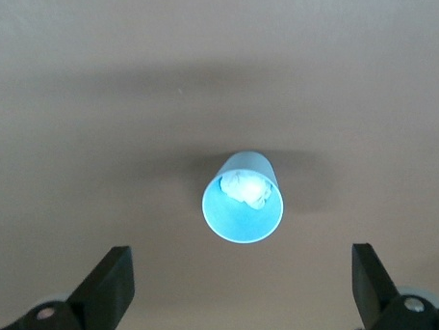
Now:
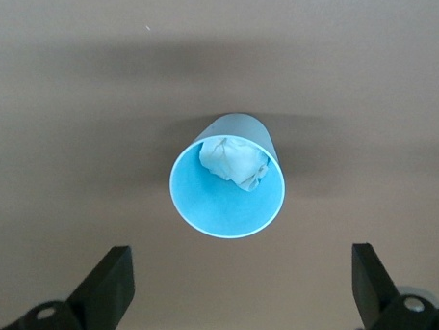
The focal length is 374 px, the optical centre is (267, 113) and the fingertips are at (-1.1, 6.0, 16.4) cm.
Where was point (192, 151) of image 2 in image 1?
[215, 181]
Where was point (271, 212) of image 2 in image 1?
[273, 224]
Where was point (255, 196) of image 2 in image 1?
[262, 212]
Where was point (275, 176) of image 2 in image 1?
[277, 197]
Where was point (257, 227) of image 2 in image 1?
[263, 235]
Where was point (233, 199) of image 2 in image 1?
[245, 215]
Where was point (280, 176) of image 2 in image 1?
[280, 198]
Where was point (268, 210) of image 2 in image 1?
[271, 223]
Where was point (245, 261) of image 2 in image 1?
[253, 261]
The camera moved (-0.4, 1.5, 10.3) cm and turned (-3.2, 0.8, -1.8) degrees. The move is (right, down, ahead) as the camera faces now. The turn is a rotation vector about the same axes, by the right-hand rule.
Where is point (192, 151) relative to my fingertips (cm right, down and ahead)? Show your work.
Same point in image 1: (215, 181)
Lens distortion: small, but the parallax is too slight for a reliable depth
Depth by eye ~ 28.4 cm
Right of the camera = (x - centre x) * depth / focal length = (192 - 267) * 28.4 / 374 = -5.7 cm
Down from the camera = (y - centre y) * depth / focal length = (151 - 113) * 28.4 / 374 = 2.9 cm
From the fingertips = (right, down, depth) - fingertips = (-5.7, 2.9, 28.4) - (-1.1, 6.0, 16.4) = (-4.6, -3.1, 12.0) cm
Between the fingers? no
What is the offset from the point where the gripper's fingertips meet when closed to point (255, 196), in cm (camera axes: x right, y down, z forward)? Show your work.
Same point in image 1: (262, 212)
Lens distortion: small
Without the rotation = (262, 212) rotated by (3.2, -0.8, 1.8) degrees = (254, 190)
Shift in y = 190 - 196 = -6 px, too small to triangulate
Depth by eye ~ 29.0 cm
Right of the camera = (x - centre x) * depth / focal length = (255 - 267) * 29.0 / 374 = -0.9 cm
Down from the camera = (y - centre y) * depth / focal length = (196 - 113) * 29.0 / 374 = 6.4 cm
From the fingertips = (right, down, depth) - fingertips = (-0.9, 6.4, 29.0) - (-1.1, 6.0, 16.4) = (0.2, 0.4, 12.6) cm
Between the fingers? no
